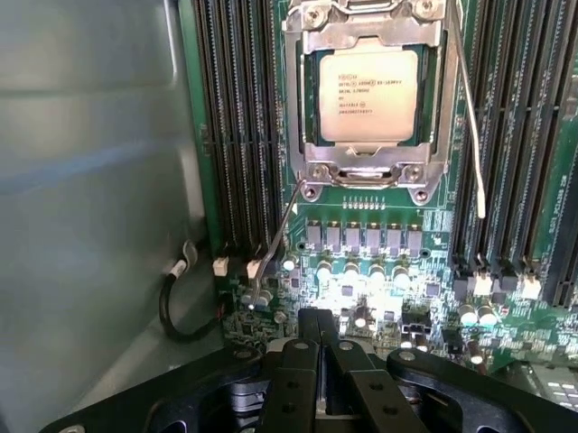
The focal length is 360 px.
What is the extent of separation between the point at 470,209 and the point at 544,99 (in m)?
0.055

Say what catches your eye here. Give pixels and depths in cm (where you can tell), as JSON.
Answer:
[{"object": "grey case wall", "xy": [90, 180], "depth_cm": 13.0}, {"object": "thin wire lever", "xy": [280, 229]}, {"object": "cpu", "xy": [368, 94], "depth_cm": 15.9}, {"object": "motherboard", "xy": [424, 225], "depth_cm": 18.2}, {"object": "black cable", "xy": [165, 308]}]

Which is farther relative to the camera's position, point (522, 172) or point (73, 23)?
point (522, 172)

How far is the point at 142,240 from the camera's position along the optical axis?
16.3 cm

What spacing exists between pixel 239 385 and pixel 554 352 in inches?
7.28

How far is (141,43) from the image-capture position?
15.1cm

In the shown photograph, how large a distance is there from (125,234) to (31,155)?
0.174 ft

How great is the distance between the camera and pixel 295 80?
168 mm

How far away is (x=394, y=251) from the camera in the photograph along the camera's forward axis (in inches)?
7.46

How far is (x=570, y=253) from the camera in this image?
6.30 inches

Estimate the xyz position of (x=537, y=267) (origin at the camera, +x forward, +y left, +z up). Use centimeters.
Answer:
(17.4, -12.3, -2.3)

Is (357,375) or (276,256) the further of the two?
(276,256)

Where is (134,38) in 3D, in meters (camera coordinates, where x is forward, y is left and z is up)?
(0.146, 0.064, 0.076)

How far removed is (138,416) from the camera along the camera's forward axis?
7.4cm

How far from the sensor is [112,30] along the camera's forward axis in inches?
5.28

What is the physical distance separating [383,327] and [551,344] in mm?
87

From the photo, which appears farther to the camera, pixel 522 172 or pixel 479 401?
pixel 522 172

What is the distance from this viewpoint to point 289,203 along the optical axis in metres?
0.193
